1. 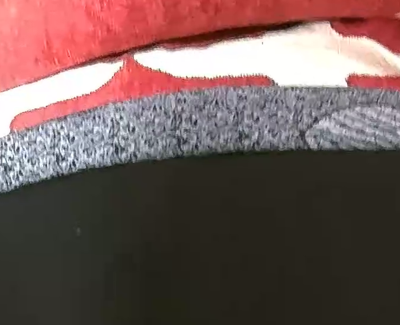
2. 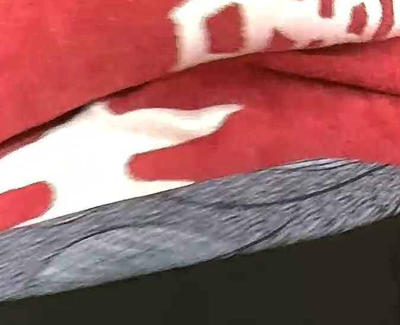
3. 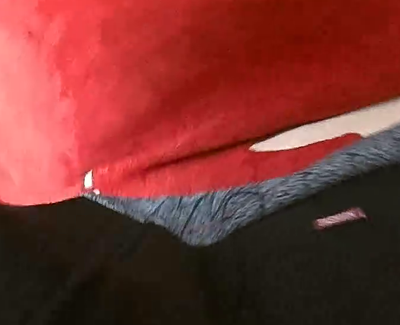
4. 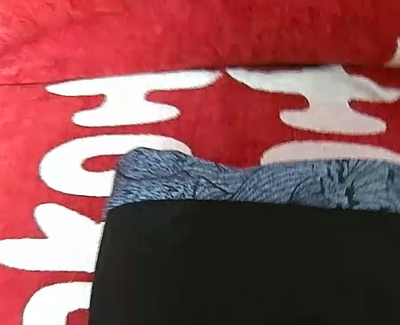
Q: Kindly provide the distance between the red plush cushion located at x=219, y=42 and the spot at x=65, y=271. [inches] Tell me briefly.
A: Looks like 9.5 in.
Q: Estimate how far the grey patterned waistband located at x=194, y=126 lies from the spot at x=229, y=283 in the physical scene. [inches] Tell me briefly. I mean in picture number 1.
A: I get 2.7 in.
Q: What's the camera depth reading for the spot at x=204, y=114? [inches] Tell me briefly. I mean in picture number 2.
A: Roughly 7.2 in from the viewpoint.
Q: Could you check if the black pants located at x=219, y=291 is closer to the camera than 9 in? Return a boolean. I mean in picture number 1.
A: true
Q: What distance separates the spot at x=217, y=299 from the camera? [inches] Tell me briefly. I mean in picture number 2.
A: Approximately 5.6 in.
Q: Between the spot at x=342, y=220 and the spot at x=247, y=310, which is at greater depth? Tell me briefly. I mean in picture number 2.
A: Farther: the spot at x=342, y=220
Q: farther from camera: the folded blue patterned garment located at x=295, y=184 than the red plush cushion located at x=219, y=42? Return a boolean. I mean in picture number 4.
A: false
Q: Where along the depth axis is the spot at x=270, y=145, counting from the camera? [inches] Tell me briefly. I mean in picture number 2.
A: Around 7.1 in.
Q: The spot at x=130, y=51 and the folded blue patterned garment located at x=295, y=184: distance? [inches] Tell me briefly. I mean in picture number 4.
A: ~9.0 in
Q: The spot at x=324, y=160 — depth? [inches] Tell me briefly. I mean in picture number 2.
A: I'd estimate 7.0 in.
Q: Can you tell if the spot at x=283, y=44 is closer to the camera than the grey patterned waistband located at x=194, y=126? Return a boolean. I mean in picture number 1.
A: false
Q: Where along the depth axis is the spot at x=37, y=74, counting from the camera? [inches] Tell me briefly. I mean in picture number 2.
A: Approximately 5.7 in.
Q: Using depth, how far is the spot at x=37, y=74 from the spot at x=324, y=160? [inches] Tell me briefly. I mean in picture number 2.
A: Just about 5.5 in.
